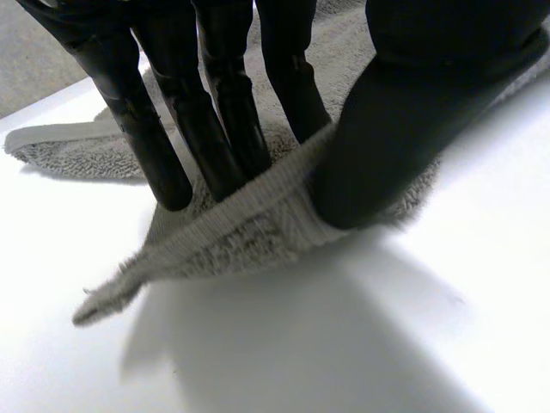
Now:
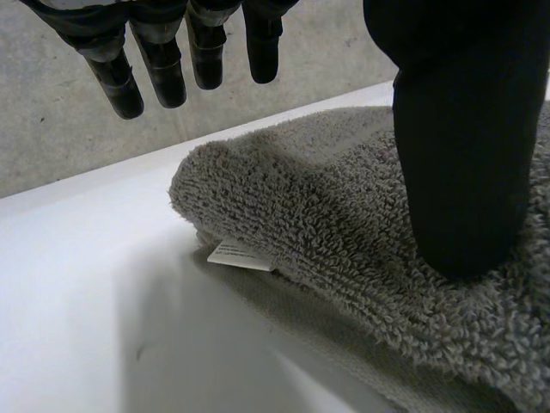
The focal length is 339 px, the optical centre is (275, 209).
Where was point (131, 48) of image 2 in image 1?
out of view
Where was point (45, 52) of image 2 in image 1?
out of view
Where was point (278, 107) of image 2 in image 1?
out of view
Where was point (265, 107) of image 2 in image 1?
out of view
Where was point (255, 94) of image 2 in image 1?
out of view
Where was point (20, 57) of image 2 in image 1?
out of view
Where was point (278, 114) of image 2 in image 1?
out of view
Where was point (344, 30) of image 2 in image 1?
out of view
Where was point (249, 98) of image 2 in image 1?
out of view
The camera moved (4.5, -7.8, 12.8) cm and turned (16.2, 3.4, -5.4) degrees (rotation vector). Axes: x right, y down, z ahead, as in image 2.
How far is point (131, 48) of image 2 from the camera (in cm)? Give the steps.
Same point in image 1: out of view, so can't triangulate
Depth by eye ~ 56.0 cm
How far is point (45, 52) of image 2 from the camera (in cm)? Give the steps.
Same point in image 1: out of view, so can't triangulate
Depth by eye ~ 51.0 cm
